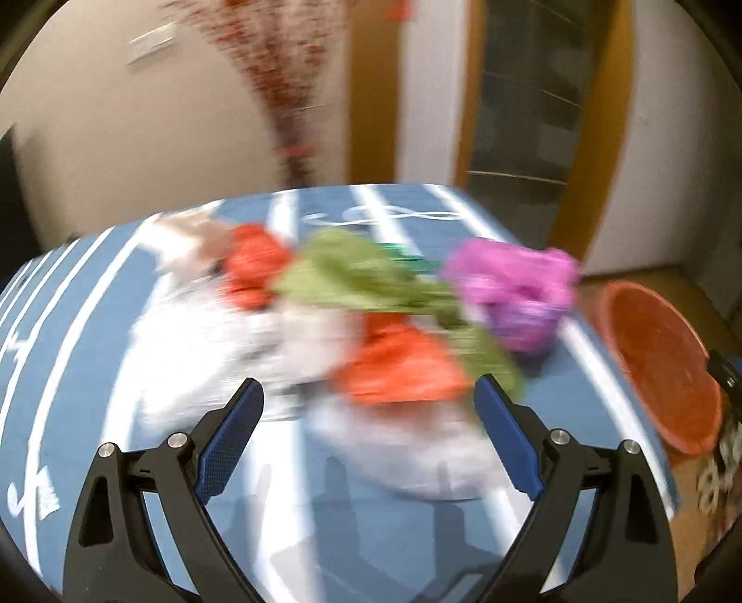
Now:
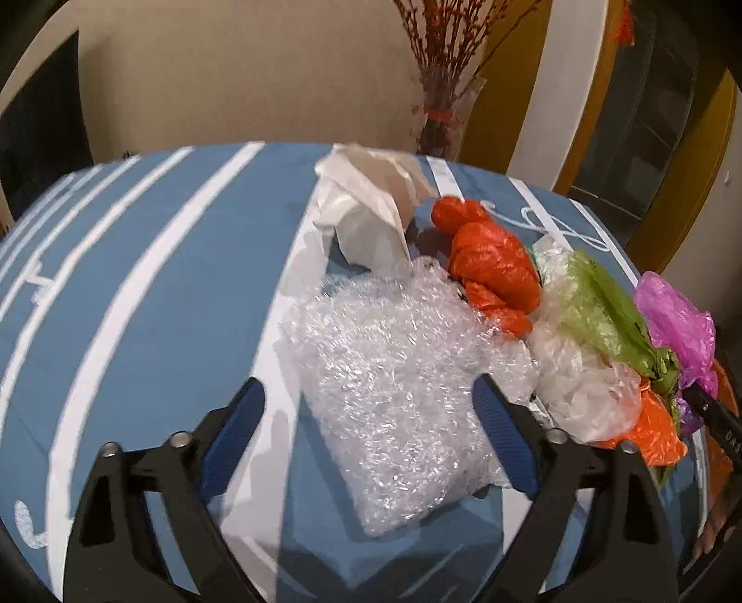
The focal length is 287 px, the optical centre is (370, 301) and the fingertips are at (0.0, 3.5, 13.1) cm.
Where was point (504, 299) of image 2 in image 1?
[249, 286]
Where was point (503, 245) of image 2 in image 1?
[252, 252]
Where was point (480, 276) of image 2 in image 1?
[234, 273]
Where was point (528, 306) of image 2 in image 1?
[270, 287]
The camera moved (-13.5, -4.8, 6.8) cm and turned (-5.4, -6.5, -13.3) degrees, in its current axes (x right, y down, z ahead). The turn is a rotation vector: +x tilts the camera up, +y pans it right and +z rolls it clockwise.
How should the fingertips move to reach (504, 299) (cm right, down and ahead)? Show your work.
In image 1: (249, 286)
Lens distortion: too large to triangulate
Estimated depth ≈ 14.5 cm
Right of the camera ≈ 7.4 cm
Down from the camera ≈ -0.1 cm
From the fingertips = (right, down, depth) - fingertips = (7.4, -0.1, 14.5) - (0.0, 3.5, 13.1) = (7.4, -3.6, 1.4) cm
Between the fingers? no
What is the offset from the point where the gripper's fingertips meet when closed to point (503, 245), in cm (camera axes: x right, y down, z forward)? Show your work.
In image 1: (252, 252)
Lens distortion: too large to triangulate
Estimated depth ≈ 15.5 cm
Right of the camera ≈ 7.9 cm
Down from the camera ≈ -3.3 cm
From the fingertips = (right, down, depth) - fingertips = (7.9, -3.3, 15.5) - (0.0, 3.5, 13.1) = (7.9, -6.8, 2.4) cm
Between the fingers? no
